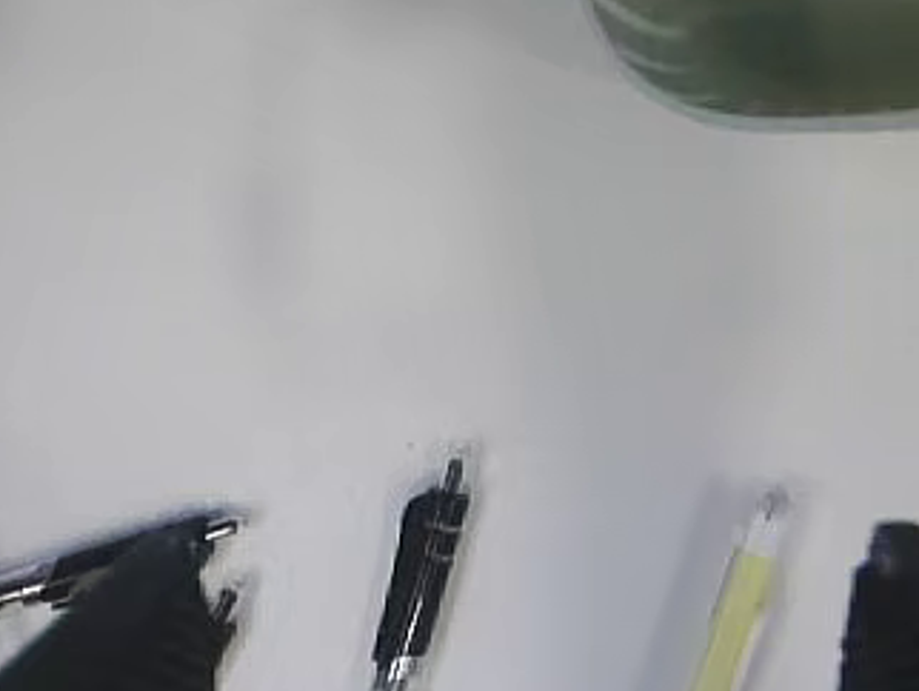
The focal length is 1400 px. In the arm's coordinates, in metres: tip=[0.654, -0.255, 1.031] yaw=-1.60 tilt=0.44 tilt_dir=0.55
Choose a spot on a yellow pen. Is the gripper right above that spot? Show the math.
Yellow pen: pixel (743, 598)
Going straight down, the gripper lands at: (732, 312)
Error right in the picture ≈ 0.004 m
Error up in the picture ≈ -0.068 m
Picture right, in the arm's axes = (cos(yaw), sin(yaw)) = (cos(-1.60), sin(-1.60)) = (-0.029, -1.000)
Picture up, in the arm's axes = (-sin(yaw), cos(yaw)) = (1.000, -0.029)
Move = error right × picture right + error up × picture up = 0.004 × (-0.029, -1.000) + (-0.068) × (1.000, -0.029) = (-0.068, -0.002) m
New position = tip + move = (0.654, -0.255) + (-0.068, -0.002) = (0.586, -0.257) m
Distance to move = √((-0.068)² + (-0.002)²) = 0.068 m
Lined up (within 0.02 m)? 0.068 ≥ 0.02, so no
